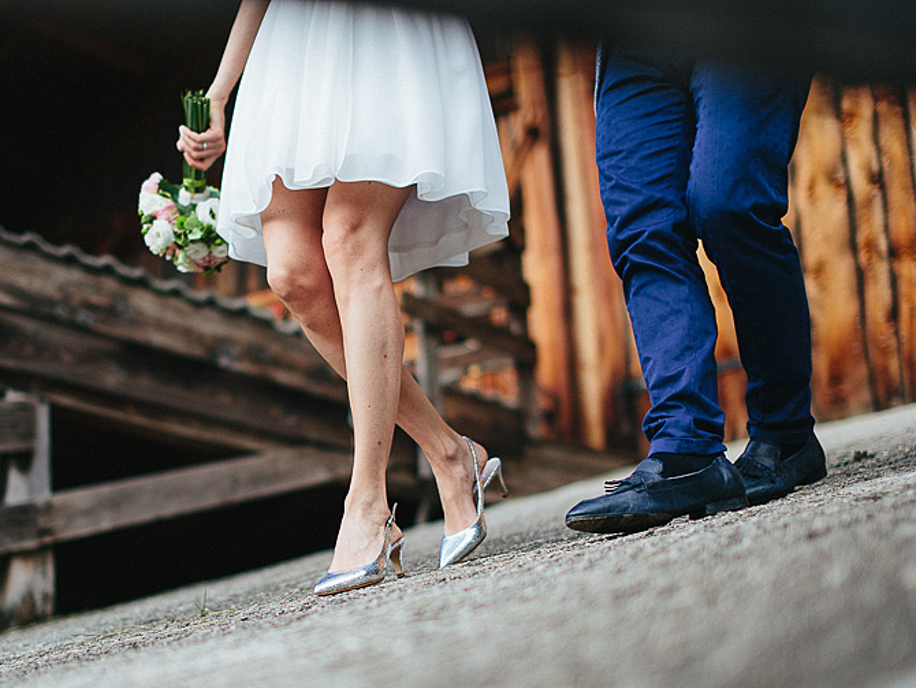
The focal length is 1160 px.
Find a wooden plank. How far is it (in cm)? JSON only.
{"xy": [116, 311], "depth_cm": 349.6}
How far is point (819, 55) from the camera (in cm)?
65.8
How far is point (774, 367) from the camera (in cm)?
186.0
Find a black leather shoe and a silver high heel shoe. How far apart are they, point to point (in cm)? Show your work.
Black leather shoe: at (659, 498), depth ≈ 166.2 cm
Silver high heel shoe: at (479, 528), depth ≈ 185.0 cm
Gap across the image ≈ 24.1 cm
Depth gap = 185.0 − 166.2 = 18.8 cm
Total distance = √(gap across the image² + depth gap²) = √(24.1² + 18.8²) = 30.6 cm
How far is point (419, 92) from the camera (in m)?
1.792
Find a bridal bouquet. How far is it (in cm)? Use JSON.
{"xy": [183, 209], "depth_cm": 222.3}
